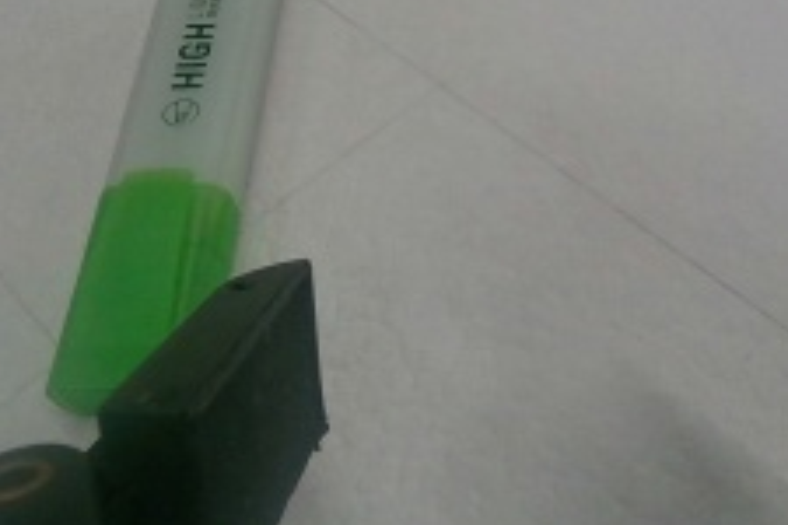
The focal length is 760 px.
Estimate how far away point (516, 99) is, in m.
0.169
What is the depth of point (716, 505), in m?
0.124
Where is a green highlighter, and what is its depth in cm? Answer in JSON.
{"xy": [162, 239], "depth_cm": 13.0}
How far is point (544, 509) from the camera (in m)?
0.123
